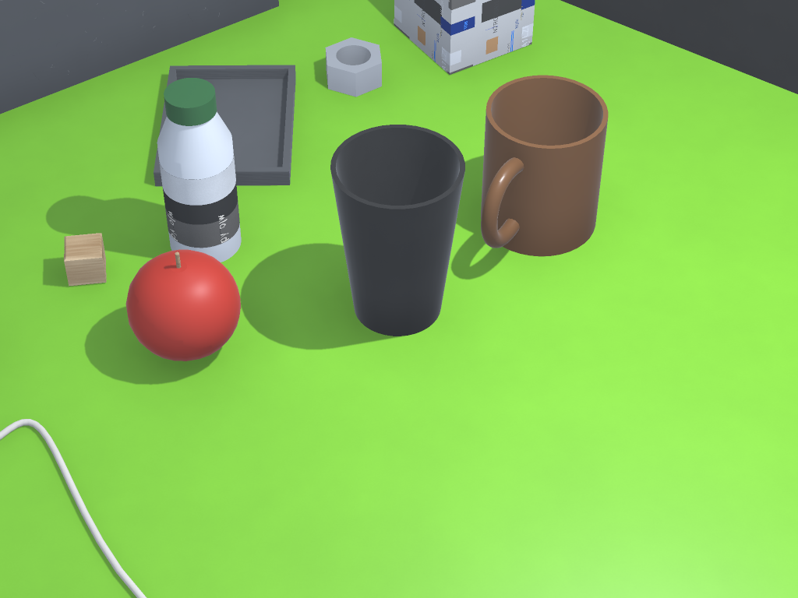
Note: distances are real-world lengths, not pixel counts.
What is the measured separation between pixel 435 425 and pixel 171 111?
23.9 cm

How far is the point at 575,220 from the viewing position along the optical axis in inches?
38.74

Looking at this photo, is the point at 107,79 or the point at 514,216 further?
the point at 107,79

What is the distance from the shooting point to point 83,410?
901 millimetres

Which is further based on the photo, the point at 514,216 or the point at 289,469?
the point at 514,216

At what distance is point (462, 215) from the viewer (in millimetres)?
1026

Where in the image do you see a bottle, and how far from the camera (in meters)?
(198,172), 0.939 meters

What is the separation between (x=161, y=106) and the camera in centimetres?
111.0

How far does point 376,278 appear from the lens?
2.982ft

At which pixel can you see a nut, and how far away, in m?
[354,67], 1.110 m

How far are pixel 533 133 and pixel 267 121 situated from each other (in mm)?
193

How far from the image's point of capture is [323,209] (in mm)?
1029

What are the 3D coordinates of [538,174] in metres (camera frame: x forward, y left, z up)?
(0.952, -0.084, 0.075)

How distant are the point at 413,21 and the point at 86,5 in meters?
0.234

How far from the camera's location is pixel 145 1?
1123 mm

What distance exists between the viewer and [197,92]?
926mm

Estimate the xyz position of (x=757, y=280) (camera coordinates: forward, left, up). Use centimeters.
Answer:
(98.1, -22.2, 1.1)

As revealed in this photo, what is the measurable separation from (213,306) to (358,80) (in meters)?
0.277
